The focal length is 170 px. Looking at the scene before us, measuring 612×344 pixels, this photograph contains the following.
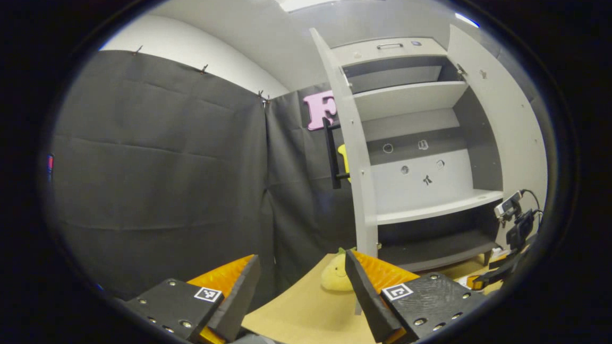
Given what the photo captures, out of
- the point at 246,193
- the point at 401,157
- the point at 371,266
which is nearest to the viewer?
the point at 371,266

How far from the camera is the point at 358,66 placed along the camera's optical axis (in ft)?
1.973

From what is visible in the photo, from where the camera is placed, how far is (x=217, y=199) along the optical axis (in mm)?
884

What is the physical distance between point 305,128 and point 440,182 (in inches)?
43.42

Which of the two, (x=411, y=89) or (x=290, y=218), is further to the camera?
(x=290, y=218)

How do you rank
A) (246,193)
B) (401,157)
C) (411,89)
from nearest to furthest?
1. (411,89)
2. (401,157)
3. (246,193)

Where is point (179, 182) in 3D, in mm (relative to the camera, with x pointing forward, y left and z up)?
(709, 657, -64)

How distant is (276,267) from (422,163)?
1248 mm

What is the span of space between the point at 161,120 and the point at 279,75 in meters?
2.386

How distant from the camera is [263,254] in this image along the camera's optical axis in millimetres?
1035

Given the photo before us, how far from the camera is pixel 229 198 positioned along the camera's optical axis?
959 millimetres

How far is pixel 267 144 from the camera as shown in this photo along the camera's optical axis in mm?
1455

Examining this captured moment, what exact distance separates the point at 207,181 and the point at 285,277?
1037mm

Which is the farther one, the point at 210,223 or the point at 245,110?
the point at 245,110

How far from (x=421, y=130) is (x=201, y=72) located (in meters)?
1.513

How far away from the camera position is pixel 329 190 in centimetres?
122.1

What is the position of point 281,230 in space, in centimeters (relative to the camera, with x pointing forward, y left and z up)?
(128.0, 19.1, -53.0)

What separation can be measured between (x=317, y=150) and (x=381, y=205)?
0.752 meters

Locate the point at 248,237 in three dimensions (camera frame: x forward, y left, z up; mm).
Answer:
(990, 369, -488)

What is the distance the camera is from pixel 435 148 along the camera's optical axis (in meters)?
0.610

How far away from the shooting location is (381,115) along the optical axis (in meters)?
0.699

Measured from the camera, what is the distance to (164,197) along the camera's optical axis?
619 millimetres
